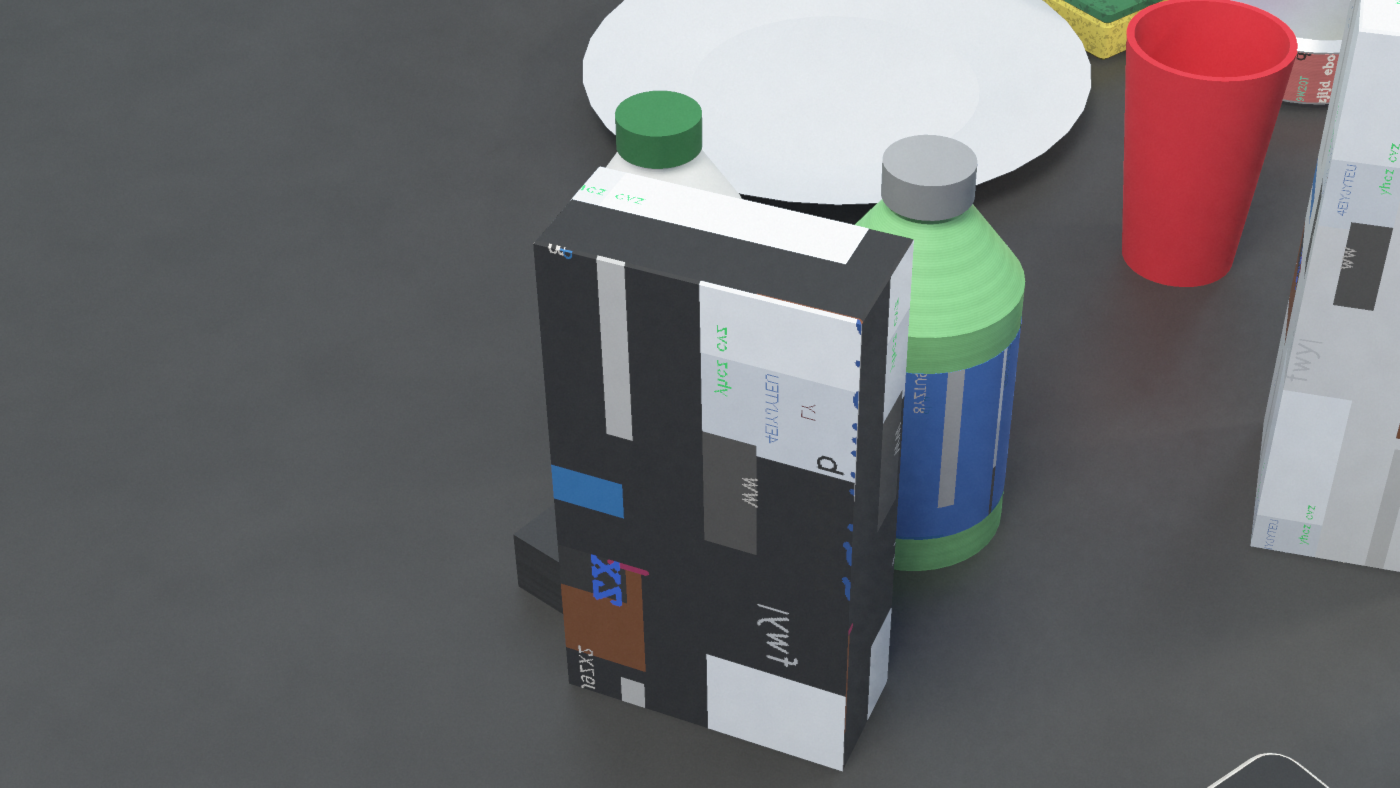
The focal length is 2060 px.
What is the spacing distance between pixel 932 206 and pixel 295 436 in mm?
275

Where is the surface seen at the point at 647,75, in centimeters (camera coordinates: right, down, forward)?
(-2.5, -14.9, 96.5)

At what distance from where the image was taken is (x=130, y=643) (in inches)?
27.58

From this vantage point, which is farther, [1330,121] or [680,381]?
[1330,121]

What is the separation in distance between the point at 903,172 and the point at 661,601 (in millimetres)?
154

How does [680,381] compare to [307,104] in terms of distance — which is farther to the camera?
[307,104]

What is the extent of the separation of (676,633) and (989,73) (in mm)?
422

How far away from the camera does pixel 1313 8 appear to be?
3.134ft

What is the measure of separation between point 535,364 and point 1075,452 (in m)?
0.213

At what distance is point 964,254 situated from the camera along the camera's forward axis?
0.657m

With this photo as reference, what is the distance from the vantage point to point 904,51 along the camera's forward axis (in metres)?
0.992

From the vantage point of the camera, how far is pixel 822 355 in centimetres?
55.1

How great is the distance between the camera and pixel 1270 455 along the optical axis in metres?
0.701

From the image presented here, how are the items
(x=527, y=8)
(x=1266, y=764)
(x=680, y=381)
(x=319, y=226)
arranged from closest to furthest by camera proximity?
1. (x=680, y=381)
2. (x=1266, y=764)
3. (x=319, y=226)
4. (x=527, y=8)

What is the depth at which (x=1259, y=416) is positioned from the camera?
2.571 feet

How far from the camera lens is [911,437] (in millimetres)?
683

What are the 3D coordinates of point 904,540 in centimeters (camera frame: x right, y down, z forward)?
(7.1, 5.1, 71.3)
